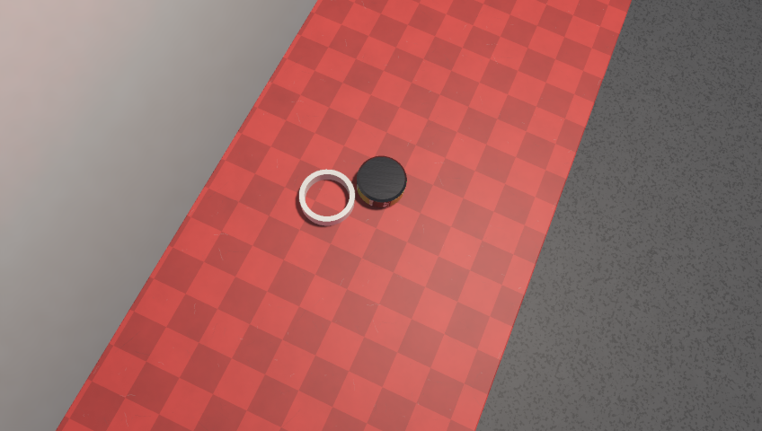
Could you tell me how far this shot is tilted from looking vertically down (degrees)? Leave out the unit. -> 19
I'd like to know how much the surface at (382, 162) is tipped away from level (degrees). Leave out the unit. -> 0
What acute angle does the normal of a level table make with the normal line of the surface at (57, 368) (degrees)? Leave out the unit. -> 90
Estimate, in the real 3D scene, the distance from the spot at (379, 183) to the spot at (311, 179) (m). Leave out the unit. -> 0.12
